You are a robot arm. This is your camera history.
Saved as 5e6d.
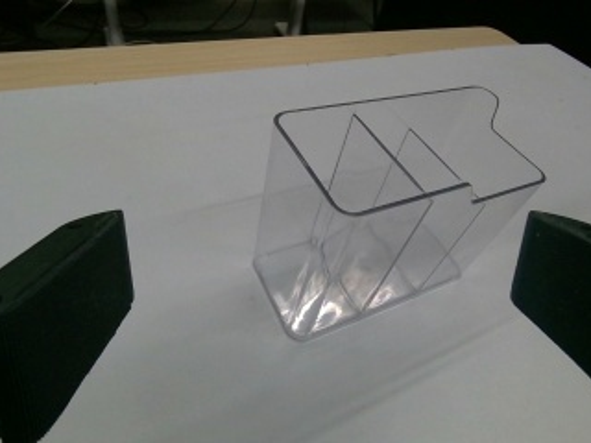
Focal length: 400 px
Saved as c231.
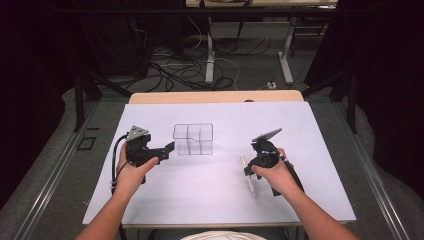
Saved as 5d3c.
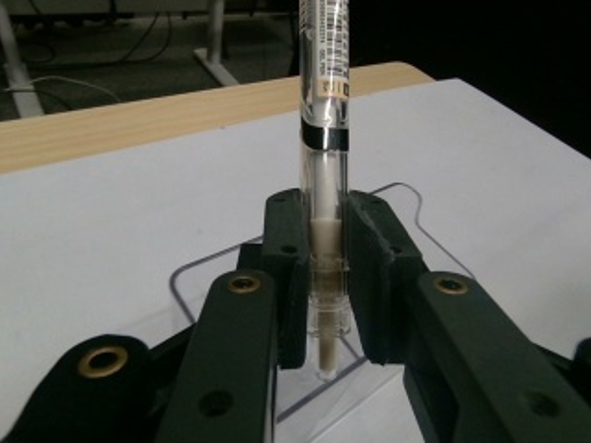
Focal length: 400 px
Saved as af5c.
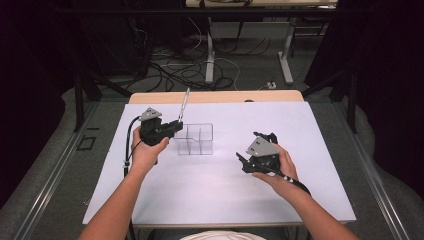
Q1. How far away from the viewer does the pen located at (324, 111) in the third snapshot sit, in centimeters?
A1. 10.1 cm

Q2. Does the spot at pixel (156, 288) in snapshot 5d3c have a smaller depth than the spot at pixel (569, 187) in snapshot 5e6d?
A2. Yes

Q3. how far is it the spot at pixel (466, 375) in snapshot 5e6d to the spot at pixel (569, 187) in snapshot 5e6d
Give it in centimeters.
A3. 22.5 cm

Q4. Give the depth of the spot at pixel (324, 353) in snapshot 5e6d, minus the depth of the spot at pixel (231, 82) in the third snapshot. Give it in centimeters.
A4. -141.1 cm

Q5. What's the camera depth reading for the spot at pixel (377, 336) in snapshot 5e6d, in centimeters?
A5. 22.2 cm

